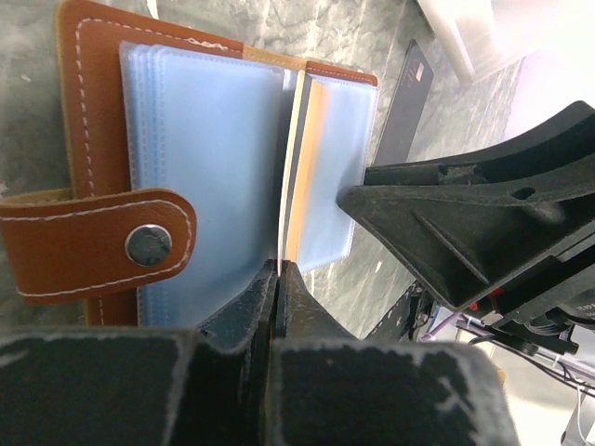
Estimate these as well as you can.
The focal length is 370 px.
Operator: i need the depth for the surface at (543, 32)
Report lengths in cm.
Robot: 22.1 cm
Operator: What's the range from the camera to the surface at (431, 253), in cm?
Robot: 18.2 cm
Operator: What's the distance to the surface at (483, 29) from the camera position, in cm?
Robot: 20.1 cm
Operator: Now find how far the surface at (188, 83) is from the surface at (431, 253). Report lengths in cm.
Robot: 13.9 cm
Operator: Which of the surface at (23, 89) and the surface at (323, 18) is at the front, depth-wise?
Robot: the surface at (23, 89)
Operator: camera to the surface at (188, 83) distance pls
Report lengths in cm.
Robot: 9.6 cm
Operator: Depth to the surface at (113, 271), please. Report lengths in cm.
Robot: 8.7 cm
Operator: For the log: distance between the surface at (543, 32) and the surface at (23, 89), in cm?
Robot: 27.0 cm
